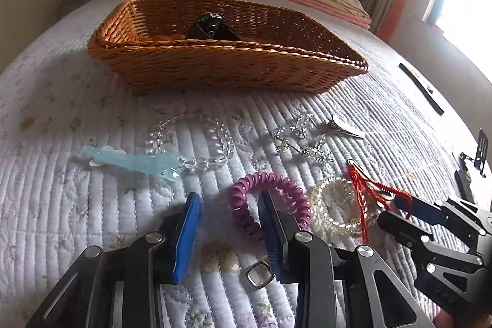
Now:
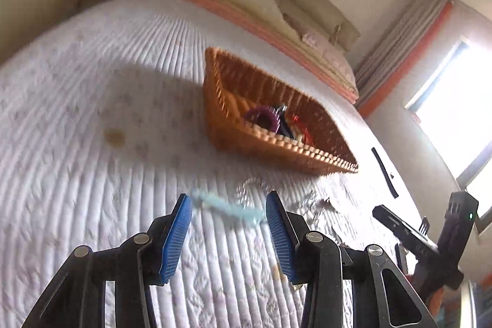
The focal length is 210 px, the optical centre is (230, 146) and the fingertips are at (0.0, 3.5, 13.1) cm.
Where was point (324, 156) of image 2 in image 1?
[293, 53]
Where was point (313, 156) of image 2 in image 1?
[272, 53]
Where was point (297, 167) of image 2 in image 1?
[265, 85]
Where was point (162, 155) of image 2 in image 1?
[62, 123]
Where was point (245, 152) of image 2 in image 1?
[171, 85]
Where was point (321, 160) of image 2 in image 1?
[290, 59]
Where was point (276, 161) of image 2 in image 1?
[225, 84]
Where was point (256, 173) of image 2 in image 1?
[194, 108]
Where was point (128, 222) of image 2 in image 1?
[21, 200]
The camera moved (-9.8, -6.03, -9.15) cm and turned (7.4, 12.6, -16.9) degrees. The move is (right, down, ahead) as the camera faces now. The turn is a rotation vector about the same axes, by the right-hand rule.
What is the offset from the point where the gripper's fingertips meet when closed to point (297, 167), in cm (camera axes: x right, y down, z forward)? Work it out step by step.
Match in image 1: (265, 85)
Lens distortion: small
Corrected for the turn = (265, 85) rotated by (-7.4, -12.6, 16.9) degrees = (230, 120)
Parallax in x = 230 − 297 = -67 px
Pixels from centre = 230 − 230 = 0 px
Depth = (focal length × move right − pixels from centre × move ahead) / parallax = (210 × (-9.8) − 0 × (-9.15)) / (-67) = (-2058 − 0) / (-67) = -2058 / (-67) = 30.7 cm
Right of the camera ≈ 10.2 cm
Down from the camera ≈ 3.1 cm
From the fingertips = (right, down, depth) − fingertips = (10.2, 3.1, 30.7) − (0.0, 3.5, 13.1) = (10.2, -0.4, 17.6) cm
Between the fingers? no
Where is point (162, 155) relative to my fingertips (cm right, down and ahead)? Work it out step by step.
Match in image 1: (62, 123)
Lens distortion: too large to triangulate
Depth by eye ≈ 20.5 cm
Right of the camera ≈ -6.9 cm
Down from the camera ≈ 0.9 cm
From the fingertips = (right, down, depth) − fingertips = (-6.9, 0.9, 20.5) − (0.0, 3.5, 13.1) = (-6.9, -2.6, 7.4) cm
Between the fingers? no
